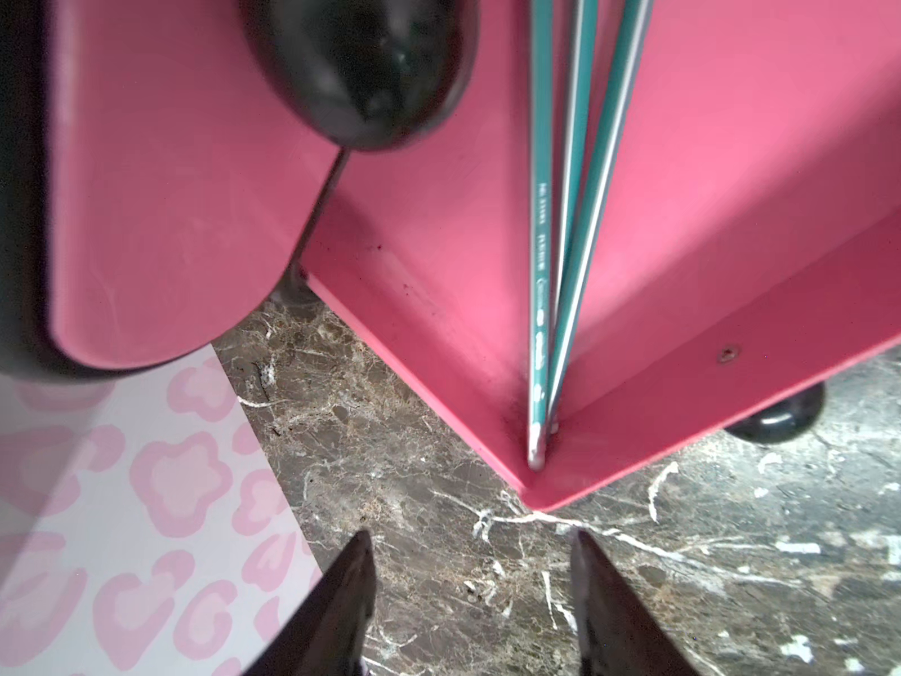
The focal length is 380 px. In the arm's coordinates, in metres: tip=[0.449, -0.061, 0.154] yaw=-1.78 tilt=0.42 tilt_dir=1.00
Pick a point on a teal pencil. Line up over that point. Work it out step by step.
Teal pencil: pixel (532, 458)
Where the gripper would land: (531, 426)
Error right in the image ≈ 0.001 m
Error up in the image ≈ -0.015 m
Image right, in the arm's axes = (cos(yaw), sin(yaw)) = (cos(-1.78), sin(-1.78)) = (-0.208, -0.978)
Image up, in the arm's axes = (-sin(yaw), cos(yaw)) = (0.978, -0.208)
Move = error right × image right + error up × image up = 0.001 × (-0.208, -0.978) + (-0.015) × (0.978, -0.208) = (-0.015, 0.002) m
Target = tip + move = (0.449, -0.061) + (-0.015, 0.002) = (0.434, -0.059) m
Distance to move = √((-0.015)² + 0.002²) = 0.015 m
Lined up to begin with (within 0.02 m)? 0.015 < 0.02, so yes
